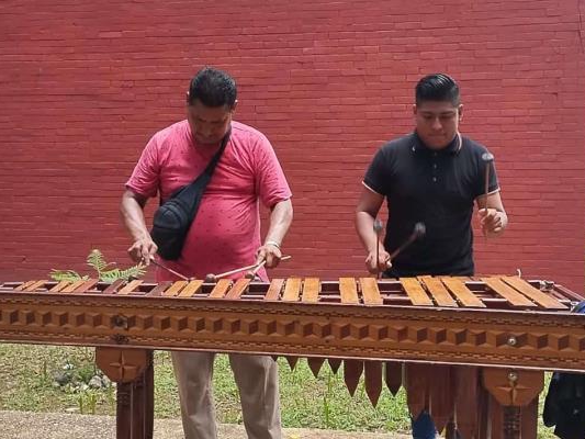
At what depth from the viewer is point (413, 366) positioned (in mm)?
2449

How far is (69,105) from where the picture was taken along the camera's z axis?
689 cm

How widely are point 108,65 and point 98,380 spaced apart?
3.07m

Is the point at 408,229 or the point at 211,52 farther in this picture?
the point at 211,52

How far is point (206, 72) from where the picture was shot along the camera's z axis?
2.77m

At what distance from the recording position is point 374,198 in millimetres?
3160

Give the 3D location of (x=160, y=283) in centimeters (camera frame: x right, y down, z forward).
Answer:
(-48, 23, 274)

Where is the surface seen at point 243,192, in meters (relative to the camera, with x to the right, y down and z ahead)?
(-0.20, -0.11, 3.03)

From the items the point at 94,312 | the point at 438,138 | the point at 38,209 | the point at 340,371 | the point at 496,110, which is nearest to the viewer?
the point at 94,312

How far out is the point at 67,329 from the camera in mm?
2482

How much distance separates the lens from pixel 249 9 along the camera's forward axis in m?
6.40

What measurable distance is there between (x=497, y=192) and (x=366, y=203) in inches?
21.9

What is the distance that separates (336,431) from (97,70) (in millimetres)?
4296

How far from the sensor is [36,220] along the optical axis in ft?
23.2

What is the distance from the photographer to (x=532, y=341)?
7.20 ft

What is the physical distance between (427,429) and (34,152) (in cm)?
510

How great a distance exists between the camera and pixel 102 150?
22.5 ft

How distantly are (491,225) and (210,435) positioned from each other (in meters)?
1.38

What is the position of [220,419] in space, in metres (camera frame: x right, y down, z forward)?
(-0.40, 1.11, 4.17)

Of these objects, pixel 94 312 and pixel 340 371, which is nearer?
pixel 94 312

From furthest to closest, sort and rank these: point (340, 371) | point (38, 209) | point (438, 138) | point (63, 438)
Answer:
point (38, 209)
point (340, 371)
point (63, 438)
point (438, 138)

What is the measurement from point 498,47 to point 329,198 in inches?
73.3
